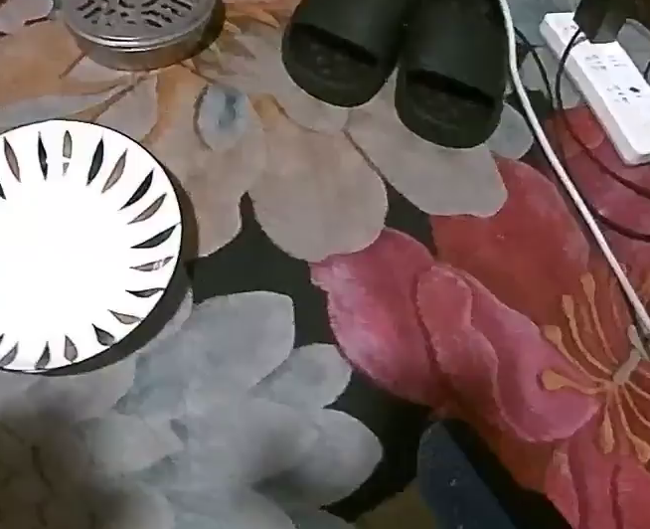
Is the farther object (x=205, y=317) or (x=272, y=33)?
(x=272, y=33)

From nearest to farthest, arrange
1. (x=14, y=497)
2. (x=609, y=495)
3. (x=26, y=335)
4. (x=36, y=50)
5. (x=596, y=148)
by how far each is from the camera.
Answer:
(x=14, y=497)
(x=26, y=335)
(x=609, y=495)
(x=36, y=50)
(x=596, y=148)

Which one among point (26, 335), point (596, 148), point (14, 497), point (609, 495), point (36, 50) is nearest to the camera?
point (14, 497)

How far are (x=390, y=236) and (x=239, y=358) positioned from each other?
0.150 m

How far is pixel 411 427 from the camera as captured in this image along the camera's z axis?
1.344 feet

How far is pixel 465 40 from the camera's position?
513mm

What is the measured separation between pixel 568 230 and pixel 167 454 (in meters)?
0.372

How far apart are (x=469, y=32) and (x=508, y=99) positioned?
77mm

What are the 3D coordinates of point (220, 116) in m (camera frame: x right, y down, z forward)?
(-0.084, -0.123, 0.491)

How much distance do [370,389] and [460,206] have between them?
0.171m

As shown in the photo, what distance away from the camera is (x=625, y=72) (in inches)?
22.60

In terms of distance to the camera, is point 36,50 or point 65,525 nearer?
point 65,525

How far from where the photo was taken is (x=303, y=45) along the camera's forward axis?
51.7cm

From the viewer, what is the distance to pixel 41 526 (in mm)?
335

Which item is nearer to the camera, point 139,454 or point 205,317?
point 139,454

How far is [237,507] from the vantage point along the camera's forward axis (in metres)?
0.366

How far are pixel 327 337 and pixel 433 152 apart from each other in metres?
0.192

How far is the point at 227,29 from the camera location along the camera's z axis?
0.536 m

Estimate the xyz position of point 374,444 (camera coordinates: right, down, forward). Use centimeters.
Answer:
(3.7, 12.0, 40.0)

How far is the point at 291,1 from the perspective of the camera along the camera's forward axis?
22.34 inches

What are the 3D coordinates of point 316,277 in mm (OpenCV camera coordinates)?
(-6, 10, 444)

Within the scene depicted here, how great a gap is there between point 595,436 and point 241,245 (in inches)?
12.32

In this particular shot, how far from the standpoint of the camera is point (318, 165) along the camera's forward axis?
0.486 metres
